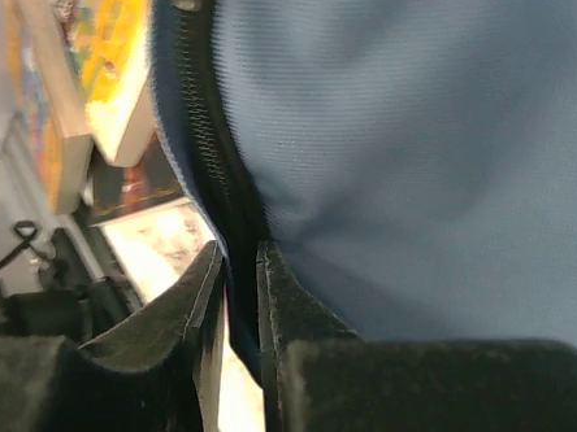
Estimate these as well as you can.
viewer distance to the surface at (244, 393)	331 mm
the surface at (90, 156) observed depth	428 mm
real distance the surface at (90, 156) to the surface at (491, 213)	363 mm
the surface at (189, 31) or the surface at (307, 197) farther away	the surface at (307, 197)
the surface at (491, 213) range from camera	150 mm
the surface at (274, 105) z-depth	125 mm
